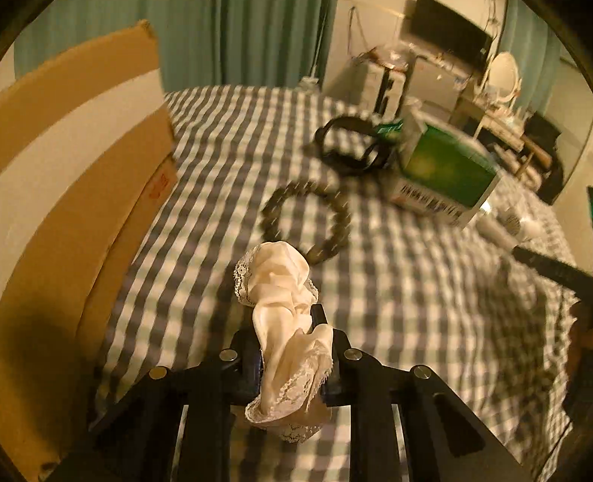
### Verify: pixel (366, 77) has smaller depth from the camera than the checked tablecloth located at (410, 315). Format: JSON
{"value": false}

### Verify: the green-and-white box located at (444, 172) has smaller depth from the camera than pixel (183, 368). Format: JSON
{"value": false}

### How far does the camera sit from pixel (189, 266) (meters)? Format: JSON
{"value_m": 0.144}

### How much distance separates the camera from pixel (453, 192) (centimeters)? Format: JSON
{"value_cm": 17.0}

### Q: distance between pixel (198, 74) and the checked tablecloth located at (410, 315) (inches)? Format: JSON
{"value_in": 77.4}

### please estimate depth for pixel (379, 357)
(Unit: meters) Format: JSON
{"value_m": 0.119}

